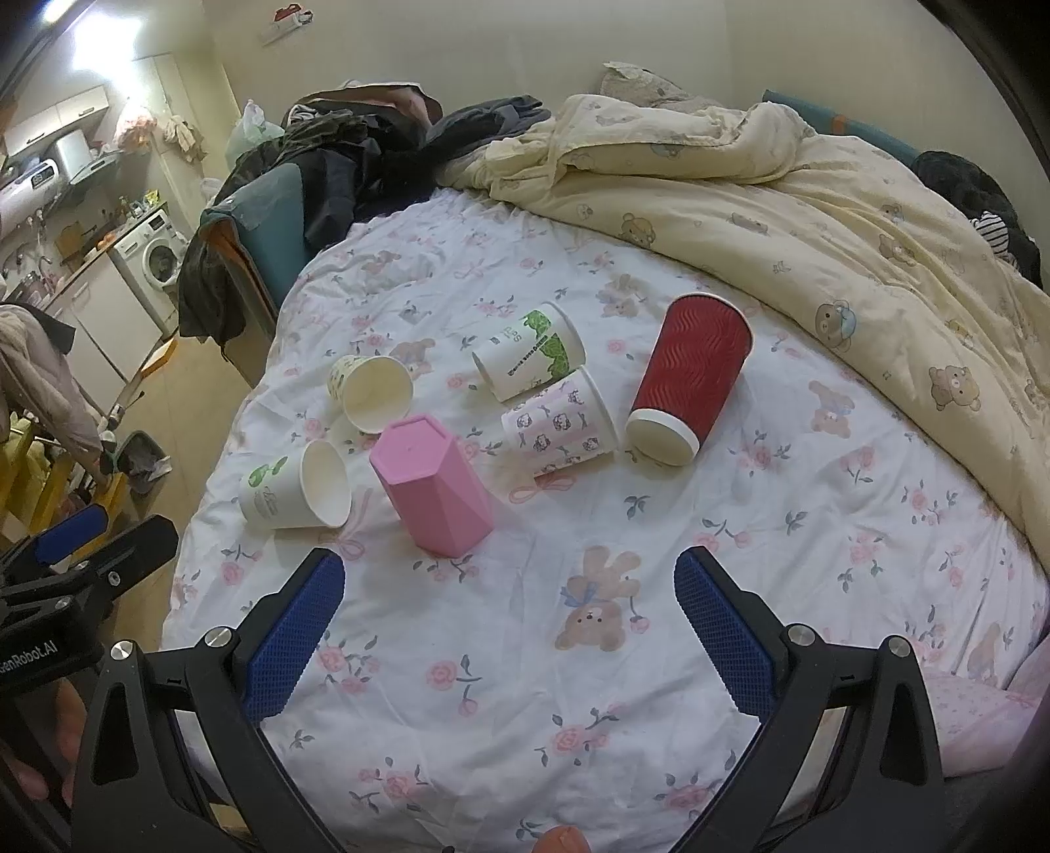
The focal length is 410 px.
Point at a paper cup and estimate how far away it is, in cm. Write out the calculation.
Position in the image: (537, 350)
Endpoints: (486, 382), (574, 327)
Apparent span = sqrt((574 - 486)**2 + (382 - 327)**2) = 104 px
Physical span ~ 8.8 cm
Distance from the camera = focal length * physical span / apparent span = 410 * 8.8 / 104 = 34.7 cm
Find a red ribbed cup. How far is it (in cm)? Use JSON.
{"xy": [705, 342], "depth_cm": 28.6}
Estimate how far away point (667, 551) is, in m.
0.255
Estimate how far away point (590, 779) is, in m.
0.160
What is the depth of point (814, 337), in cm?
33.6
